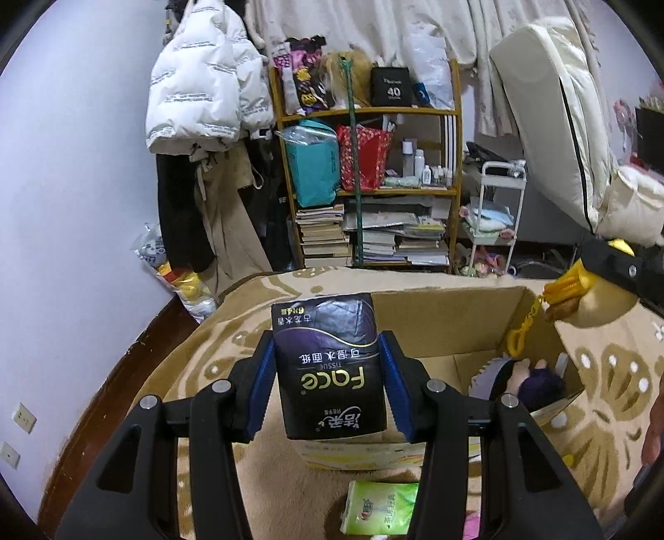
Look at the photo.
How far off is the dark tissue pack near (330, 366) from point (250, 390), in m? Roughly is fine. Roughly 0.04 meters.
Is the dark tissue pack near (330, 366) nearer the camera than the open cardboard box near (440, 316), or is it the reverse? The dark tissue pack.
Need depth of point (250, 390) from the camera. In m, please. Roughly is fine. Roughly 0.08 meters.
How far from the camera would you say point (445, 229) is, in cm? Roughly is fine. Roughly 102 centimeters.
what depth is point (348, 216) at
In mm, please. Roughly 1040 millimeters.
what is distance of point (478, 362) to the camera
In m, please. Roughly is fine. Roughly 0.27 meters.
